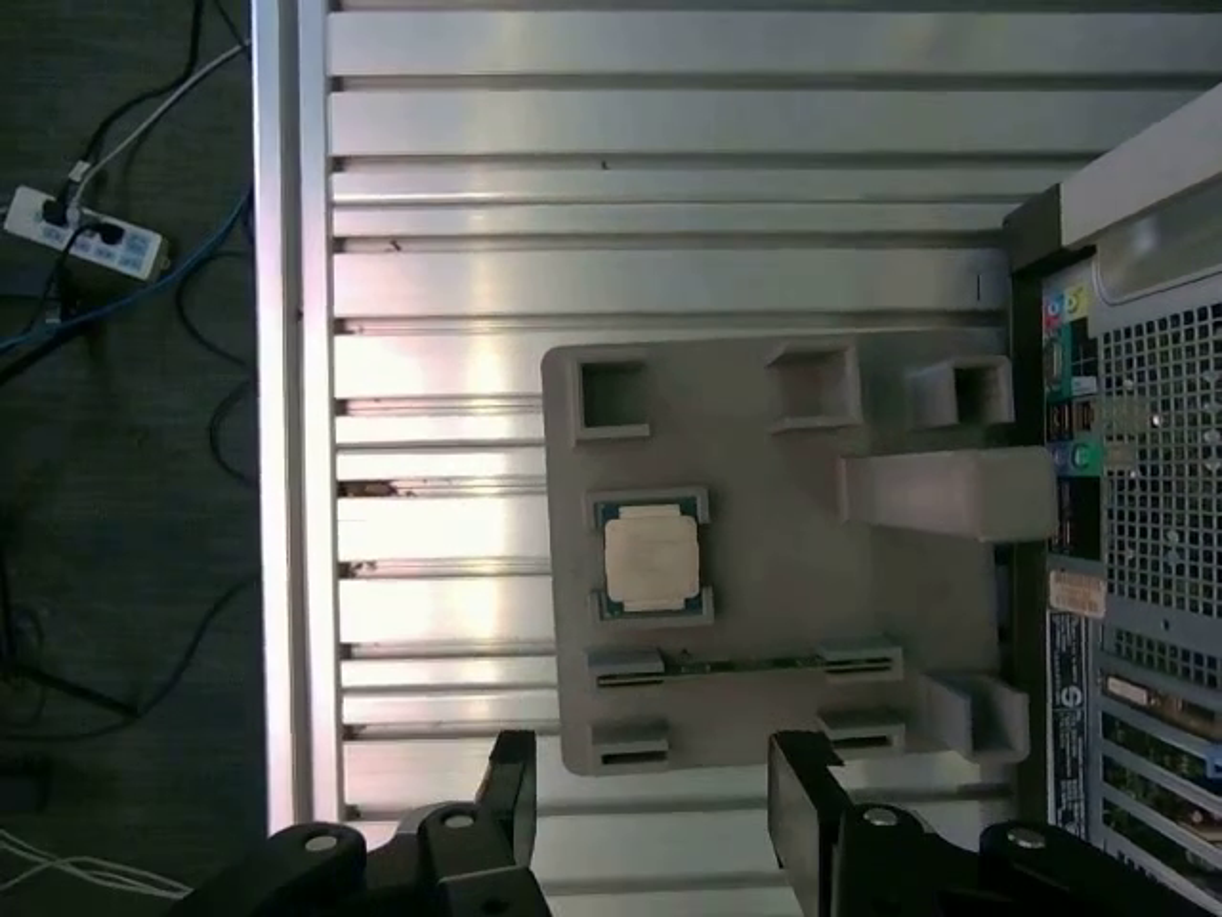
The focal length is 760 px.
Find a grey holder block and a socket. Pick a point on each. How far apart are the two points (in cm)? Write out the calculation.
Grey holder block: at (969, 711), depth ≈ 33.1 cm
Socket: at (138, 256), depth ≈ 113.8 cm
Offset in the image plane ≈ 97.3 cm
Depth offset = 113.8 - 33.1 = 80.7 cm
Straight-line distance = sqrt(offset in the image plane^2 + depth offset^2) = sqrt(97.3^2 + 80.7^2) = 126.4 cm
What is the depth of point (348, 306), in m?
0.366
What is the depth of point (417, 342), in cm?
36.6
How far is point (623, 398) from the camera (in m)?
0.363
